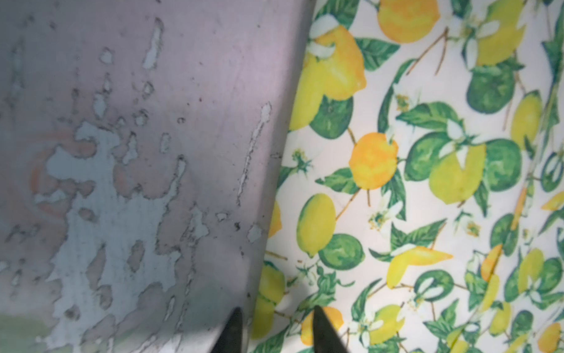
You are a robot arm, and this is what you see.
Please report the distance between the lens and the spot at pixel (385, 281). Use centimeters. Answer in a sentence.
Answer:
The camera is 10.3 cm from the spot at pixel (385, 281).
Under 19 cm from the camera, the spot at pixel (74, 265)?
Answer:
yes
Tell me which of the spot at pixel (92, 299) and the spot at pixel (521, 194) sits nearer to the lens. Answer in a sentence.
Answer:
The spot at pixel (92, 299) is closer to the camera.
